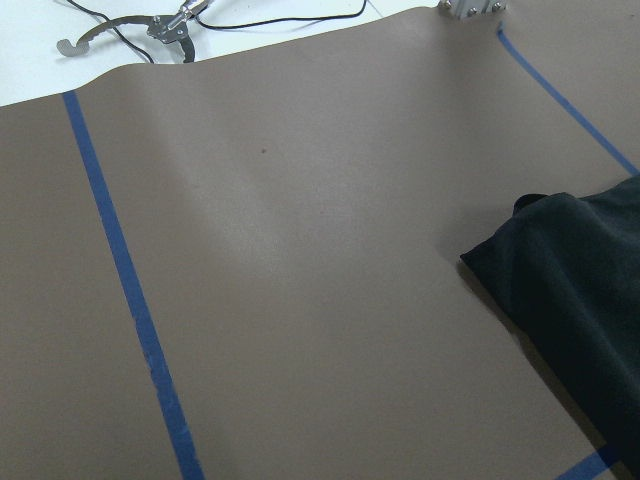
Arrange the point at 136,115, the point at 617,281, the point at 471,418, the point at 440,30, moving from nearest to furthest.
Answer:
the point at 471,418, the point at 617,281, the point at 136,115, the point at 440,30

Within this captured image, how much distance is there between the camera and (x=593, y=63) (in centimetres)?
46.2

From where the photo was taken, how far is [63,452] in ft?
0.789

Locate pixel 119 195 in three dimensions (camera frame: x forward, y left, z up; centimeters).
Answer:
(32.6, 14.1, 3.3)

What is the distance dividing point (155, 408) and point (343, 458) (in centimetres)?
10.7

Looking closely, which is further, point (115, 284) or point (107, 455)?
point (115, 284)

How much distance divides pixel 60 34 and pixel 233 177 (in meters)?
0.393

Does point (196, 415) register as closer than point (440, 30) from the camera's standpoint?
Yes

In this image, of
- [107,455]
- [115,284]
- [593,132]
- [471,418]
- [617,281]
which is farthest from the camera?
[593,132]

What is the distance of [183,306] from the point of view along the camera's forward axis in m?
0.288

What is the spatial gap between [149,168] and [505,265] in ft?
0.859

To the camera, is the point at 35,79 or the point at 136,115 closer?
the point at 136,115

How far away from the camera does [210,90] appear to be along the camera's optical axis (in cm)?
38.8

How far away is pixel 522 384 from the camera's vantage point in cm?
28.5

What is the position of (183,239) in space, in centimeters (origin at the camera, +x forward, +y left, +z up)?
(31.2, 9.2, 0.2)

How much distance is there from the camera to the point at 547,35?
0.478 metres

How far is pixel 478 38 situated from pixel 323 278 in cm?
31.6

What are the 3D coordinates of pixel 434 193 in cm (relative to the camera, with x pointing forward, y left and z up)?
(35.5, -8.7, 3.8)

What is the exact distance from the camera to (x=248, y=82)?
398 millimetres

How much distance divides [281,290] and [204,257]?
0.056m

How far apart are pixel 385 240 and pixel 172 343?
0.156 m

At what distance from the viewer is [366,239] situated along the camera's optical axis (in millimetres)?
327

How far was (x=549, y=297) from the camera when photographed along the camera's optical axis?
0.309 metres
